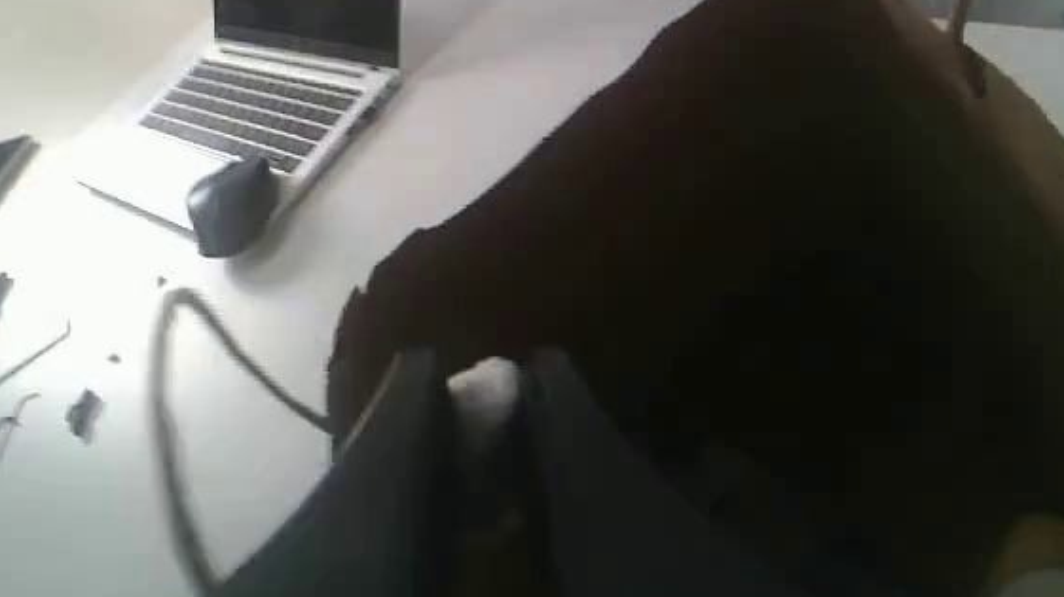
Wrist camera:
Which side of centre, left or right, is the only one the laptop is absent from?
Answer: Right
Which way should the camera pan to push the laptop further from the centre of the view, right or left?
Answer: Right
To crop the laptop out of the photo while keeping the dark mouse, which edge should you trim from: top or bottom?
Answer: Top
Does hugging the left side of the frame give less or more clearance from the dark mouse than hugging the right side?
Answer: Less
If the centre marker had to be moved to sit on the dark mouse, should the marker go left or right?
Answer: Left
